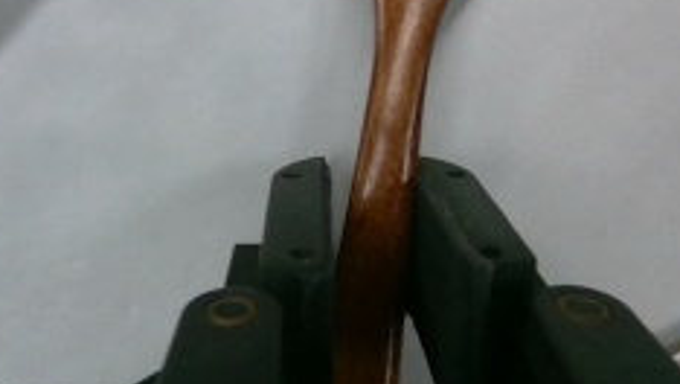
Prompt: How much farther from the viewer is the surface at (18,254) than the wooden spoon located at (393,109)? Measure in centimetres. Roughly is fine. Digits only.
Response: 2

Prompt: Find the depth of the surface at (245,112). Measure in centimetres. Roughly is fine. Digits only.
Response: 11

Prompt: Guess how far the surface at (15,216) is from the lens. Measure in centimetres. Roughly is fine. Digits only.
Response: 11

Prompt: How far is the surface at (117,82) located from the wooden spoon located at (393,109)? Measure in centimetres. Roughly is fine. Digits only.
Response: 5

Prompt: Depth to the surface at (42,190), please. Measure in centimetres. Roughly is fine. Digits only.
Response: 11

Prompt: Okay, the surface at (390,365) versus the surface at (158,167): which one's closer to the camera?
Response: surface at (390,365)

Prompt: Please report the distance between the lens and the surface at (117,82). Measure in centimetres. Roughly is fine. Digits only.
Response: 11

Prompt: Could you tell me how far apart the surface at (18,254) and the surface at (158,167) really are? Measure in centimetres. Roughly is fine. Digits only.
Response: 3

